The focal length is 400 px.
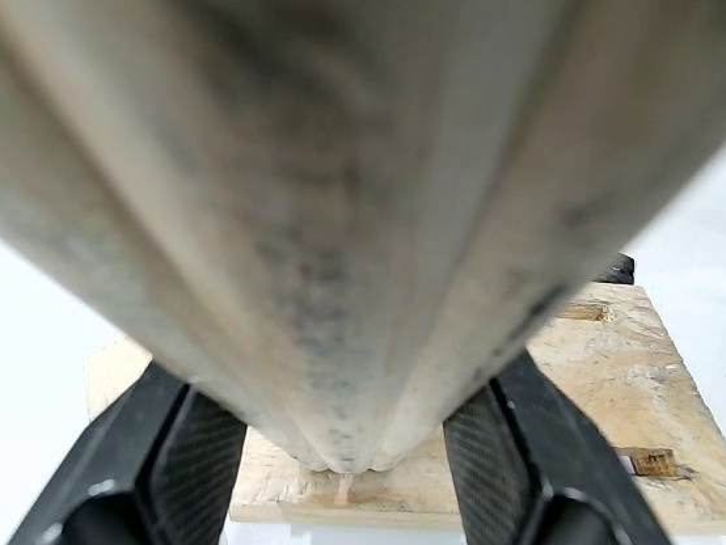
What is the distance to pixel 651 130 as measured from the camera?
34 millimetres

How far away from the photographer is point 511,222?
0.038 meters

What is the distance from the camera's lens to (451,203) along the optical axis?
3.6cm

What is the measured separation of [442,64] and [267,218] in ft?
0.061

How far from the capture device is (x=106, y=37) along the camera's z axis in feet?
0.090

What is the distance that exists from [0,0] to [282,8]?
1.8cm

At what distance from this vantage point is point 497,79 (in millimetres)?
30

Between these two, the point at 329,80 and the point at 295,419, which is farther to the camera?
the point at 295,419

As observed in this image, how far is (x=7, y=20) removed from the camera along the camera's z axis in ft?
0.087

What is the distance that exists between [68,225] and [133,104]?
14mm

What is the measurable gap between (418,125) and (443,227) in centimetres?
1.0

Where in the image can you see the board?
(590,402)

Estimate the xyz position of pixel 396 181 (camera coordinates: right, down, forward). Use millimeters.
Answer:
(3, -8, 34)

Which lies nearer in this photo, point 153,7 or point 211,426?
point 153,7

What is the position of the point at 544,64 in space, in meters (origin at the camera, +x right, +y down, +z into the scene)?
(0.013, -0.015, 0.030)

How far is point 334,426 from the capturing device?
6.9 cm

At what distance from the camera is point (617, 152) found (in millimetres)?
35
